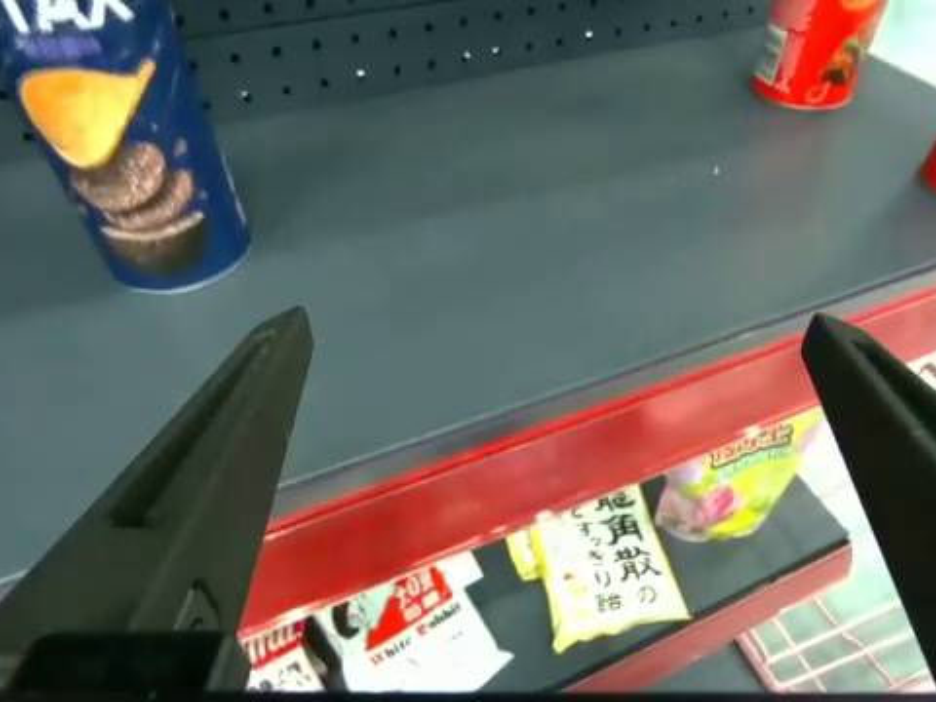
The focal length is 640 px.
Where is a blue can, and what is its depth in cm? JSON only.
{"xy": [88, 55], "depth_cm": 21.9}
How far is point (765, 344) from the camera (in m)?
0.274
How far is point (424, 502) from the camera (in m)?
0.232
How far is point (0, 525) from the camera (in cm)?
21.1
